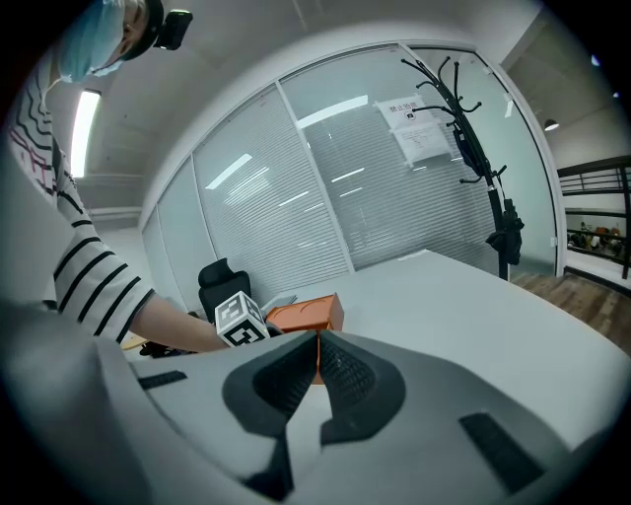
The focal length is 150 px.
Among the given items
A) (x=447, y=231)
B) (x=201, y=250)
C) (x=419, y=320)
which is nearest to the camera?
(x=419, y=320)

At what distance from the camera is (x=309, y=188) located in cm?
89.3

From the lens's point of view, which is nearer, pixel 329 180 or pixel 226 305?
pixel 226 305

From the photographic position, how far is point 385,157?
752mm

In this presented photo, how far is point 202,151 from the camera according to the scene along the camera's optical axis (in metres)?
1.07

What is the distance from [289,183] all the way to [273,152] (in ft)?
0.93

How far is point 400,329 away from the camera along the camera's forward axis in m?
0.30

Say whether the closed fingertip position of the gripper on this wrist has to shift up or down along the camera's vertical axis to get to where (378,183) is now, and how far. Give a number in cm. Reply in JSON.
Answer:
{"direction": "up", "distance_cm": 47.3}

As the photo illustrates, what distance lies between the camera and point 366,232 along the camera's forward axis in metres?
0.87

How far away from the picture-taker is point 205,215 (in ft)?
3.82

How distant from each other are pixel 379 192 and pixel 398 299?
641mm

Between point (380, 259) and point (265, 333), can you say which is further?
point (380, 259)

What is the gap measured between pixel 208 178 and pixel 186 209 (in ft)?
1.51

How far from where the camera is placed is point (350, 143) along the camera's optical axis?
787mm

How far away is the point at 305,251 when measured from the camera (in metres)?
0.97

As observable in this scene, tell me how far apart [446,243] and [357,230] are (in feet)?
1.86

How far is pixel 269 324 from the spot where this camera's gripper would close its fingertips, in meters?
0.27

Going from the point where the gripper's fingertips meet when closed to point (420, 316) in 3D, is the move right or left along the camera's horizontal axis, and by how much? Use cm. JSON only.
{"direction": "right", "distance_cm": 25.9}

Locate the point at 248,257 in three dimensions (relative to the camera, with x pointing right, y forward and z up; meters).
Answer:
(-0.540, 1.103, -0.023)

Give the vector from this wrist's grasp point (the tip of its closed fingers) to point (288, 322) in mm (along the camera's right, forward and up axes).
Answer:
(-78, 295, -139)

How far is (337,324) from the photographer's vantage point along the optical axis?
0.37m

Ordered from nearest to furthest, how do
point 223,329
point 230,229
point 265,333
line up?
1. point 223,329
2. point 265,333
3. point 230,229

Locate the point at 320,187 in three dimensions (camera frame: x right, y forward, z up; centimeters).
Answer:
(1.7, 86.6, 41.1)

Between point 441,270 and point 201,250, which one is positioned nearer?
point 441,270

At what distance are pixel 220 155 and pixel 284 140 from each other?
644 millimetres

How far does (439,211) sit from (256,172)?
1.24 m

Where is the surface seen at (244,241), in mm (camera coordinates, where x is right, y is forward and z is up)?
(-577, 1088, 108)
